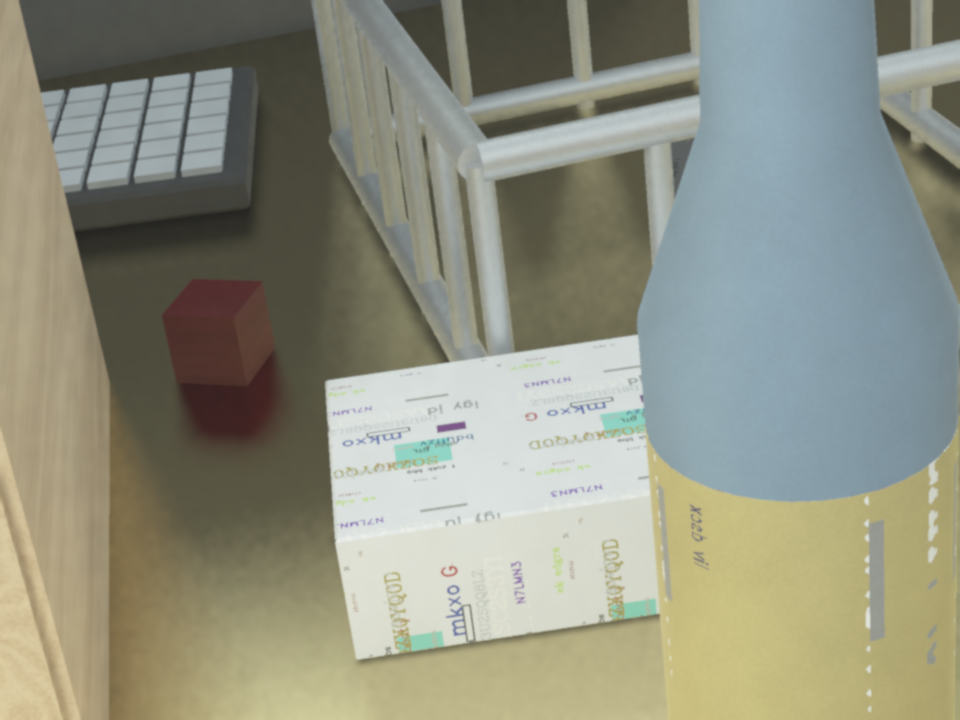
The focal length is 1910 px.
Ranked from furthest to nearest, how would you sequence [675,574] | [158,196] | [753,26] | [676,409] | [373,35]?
[158,196] > [373,35] > [675,574] > [676,409] > [753,26]

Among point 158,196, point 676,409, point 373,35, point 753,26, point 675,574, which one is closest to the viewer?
point 753,26

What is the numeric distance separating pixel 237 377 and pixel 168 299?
0.078 metres

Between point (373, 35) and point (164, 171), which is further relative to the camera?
point (164, 171)

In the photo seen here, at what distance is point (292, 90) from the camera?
87.8 centimetres

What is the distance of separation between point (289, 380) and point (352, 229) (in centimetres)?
11.4

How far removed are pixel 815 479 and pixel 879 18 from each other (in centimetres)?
57.2

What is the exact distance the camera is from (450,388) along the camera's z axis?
0.548 meters

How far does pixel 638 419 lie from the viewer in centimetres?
52.2

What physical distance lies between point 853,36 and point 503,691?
22.5 cm

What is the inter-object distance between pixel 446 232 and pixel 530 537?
0.458 ft

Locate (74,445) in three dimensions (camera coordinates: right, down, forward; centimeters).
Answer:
(-11.2, 2.4, 52.9)

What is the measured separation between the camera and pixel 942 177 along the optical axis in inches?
28.45

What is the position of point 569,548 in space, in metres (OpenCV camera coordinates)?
(0.023, 0.049, 0.496)

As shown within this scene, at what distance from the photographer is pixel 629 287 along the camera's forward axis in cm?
67.4

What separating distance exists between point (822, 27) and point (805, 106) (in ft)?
0.045

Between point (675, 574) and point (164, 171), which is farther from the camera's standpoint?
point (164, 171)

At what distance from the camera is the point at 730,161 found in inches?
13.14

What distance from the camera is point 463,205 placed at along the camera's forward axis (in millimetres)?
748

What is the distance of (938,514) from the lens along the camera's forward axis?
14.20 inches

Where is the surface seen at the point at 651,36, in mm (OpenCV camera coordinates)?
(79, -150, 887)

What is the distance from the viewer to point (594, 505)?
49.0 centimetres
